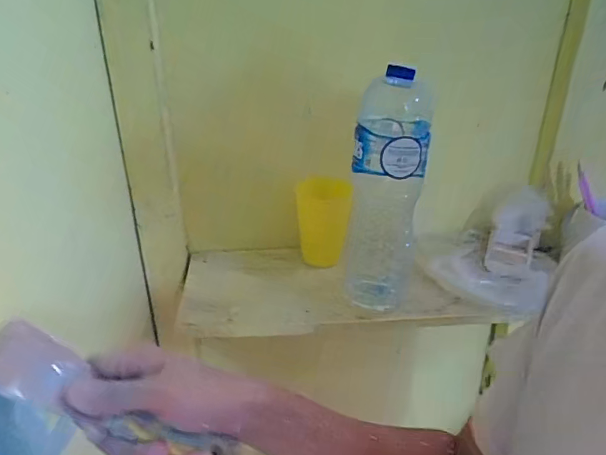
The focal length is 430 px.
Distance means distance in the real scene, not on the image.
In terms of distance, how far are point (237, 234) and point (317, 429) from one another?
416mm

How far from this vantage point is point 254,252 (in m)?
0.67

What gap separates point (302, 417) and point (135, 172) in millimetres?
396

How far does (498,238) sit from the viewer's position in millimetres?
659

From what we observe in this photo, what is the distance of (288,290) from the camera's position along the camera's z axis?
0.58 m

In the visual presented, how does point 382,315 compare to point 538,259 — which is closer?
point 382,315

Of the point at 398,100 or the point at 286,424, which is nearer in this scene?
the point at 286,424

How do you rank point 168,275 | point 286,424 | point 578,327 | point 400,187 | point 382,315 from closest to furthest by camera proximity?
point 578,327
point 286,424
point 400,187
point 382,315
point 168,275

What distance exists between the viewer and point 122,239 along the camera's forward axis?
0.59 metres

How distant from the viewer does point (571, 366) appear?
23.9cm

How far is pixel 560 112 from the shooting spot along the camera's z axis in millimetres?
648

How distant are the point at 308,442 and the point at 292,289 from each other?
0.26 m

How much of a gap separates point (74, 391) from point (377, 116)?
406mm

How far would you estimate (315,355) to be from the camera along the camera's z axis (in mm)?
722

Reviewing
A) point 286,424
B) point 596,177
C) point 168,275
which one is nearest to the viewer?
point 286,424

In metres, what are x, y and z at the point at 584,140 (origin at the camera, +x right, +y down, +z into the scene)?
(0.449, -0.138, 0.682)

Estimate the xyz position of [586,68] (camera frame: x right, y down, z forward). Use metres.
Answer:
(0.403, -0.226, 0.607)

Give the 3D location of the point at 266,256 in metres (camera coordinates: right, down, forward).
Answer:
(-0.056, 0.045, 0.656)

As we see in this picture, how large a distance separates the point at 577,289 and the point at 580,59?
489mm

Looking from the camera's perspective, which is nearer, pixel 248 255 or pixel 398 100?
pixel 398 100

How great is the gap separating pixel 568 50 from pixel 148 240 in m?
0.64

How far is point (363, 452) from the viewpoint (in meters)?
0.35

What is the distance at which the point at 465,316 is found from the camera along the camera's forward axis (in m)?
0.55
